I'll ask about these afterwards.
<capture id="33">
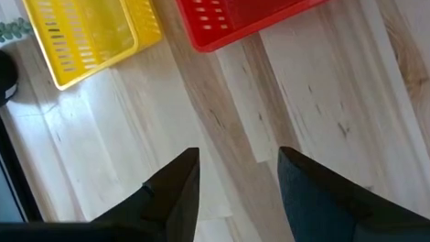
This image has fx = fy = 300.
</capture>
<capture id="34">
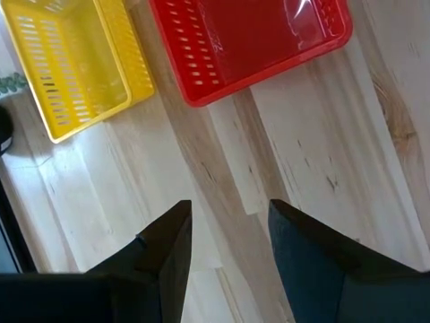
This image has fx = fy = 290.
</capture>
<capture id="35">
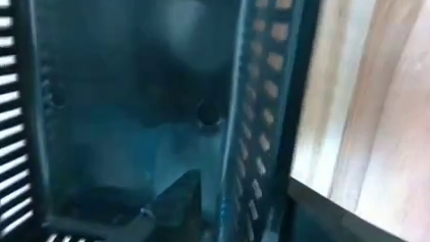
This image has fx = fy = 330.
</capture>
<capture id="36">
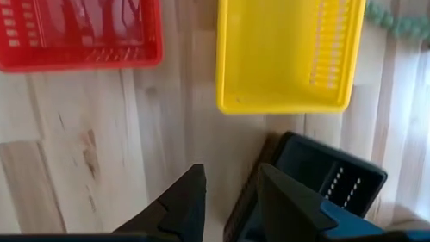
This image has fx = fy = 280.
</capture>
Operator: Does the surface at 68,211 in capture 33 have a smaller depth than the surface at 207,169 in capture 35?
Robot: No.
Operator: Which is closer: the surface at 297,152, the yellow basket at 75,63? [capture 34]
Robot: The surface at 297,152.
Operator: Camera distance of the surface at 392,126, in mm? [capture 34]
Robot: 219 millimeters.
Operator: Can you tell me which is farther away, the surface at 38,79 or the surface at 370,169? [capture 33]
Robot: The surface at 38,79.
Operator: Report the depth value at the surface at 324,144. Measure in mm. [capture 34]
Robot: 241 millimeters.
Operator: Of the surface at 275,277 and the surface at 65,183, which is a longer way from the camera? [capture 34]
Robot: The surface at 65,183.
